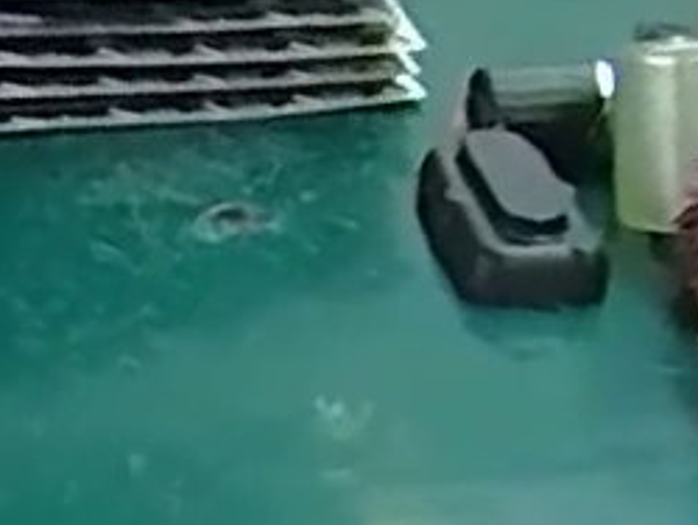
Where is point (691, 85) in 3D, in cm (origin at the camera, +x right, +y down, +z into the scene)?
(12.0, -6.2, 60.1)

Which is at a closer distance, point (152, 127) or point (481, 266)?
point (481, 266)

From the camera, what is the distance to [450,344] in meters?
0.59

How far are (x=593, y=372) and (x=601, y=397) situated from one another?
0.01 m

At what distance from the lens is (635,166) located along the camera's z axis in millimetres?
622

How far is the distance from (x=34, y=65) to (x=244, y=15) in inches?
3.43

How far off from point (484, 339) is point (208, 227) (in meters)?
0.11

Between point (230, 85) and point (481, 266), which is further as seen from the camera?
point (230, 85)

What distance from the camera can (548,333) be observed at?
0.58m

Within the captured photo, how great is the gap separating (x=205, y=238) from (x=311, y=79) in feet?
0.43

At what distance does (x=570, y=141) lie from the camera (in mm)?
663

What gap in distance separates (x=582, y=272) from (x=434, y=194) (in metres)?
0.06

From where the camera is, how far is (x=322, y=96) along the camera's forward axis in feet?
2.40

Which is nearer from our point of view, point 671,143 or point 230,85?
point 671,143

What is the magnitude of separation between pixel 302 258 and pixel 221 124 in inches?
4.75

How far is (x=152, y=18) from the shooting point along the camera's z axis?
2.311 ft

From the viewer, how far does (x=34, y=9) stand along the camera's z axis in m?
0.69

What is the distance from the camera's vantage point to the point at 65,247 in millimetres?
628

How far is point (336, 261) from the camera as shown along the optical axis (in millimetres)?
629

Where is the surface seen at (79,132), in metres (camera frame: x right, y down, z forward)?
(-0.111, -0.053, 0.716)

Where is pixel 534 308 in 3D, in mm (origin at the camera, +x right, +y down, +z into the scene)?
(63, 16, 581)
